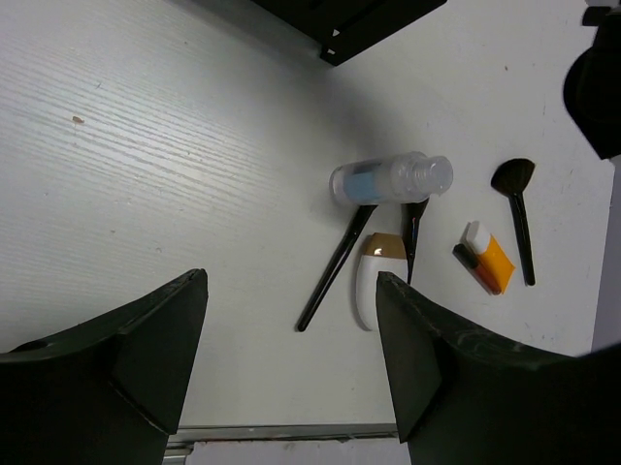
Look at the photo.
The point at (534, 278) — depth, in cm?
~55.5 cm
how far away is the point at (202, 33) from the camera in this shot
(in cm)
~30.1 cm
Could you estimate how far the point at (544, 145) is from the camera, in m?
~0.578 m
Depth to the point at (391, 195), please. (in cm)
~30.7 cm
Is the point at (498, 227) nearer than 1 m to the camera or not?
yes
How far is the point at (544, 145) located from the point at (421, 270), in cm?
~32.5 cm
